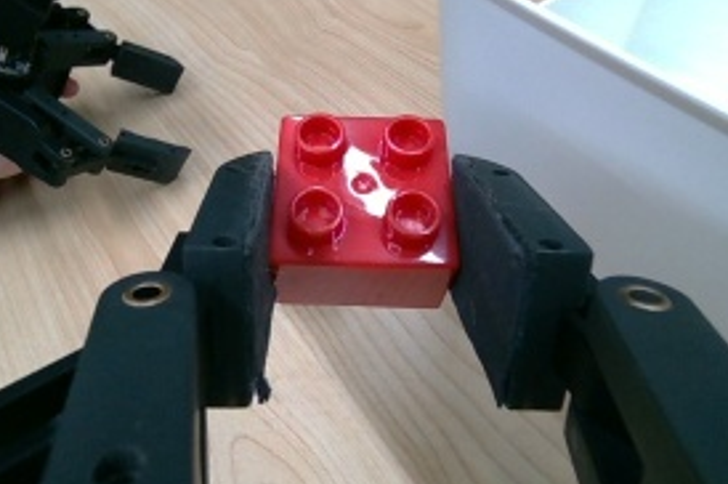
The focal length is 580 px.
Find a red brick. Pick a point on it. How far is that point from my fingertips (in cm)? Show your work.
Where the fingertips would meet: pixel (360, 217), depth: about 11.2 cm
Red brick: pixel (365, 211), depth: about 10.5 cm
Forward = object depth - fingertip depth = 10.5 - 11.2 = -0.7 cm
Right of the fingertips: about 0.0 cm
Down from the fingertips: about -0.1 cm
Straight-line distance = sqrt(forward^2 + right^2 + down^2) = sqrt((-0.7)^2 + 0.0^2 + (-0.1)^2) = 0.7 cm
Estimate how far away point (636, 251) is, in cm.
14.6
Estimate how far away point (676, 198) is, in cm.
12.3
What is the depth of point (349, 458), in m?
0.215
